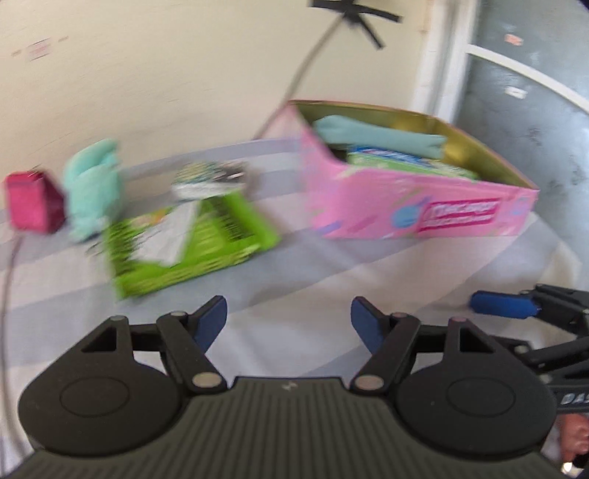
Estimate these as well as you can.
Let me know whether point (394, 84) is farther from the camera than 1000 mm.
no

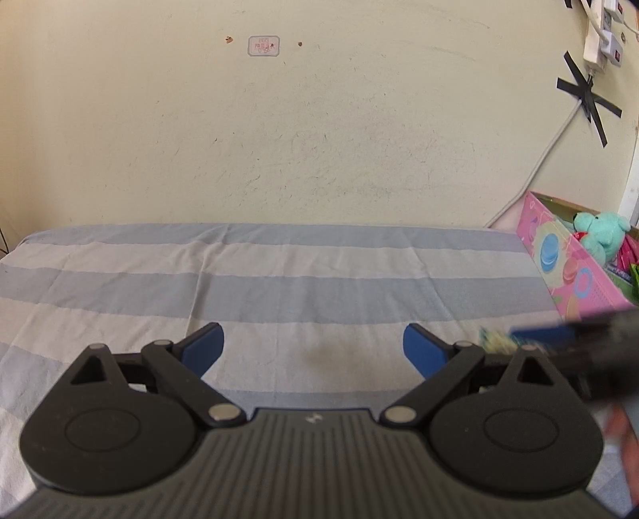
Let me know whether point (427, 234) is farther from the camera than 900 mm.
no

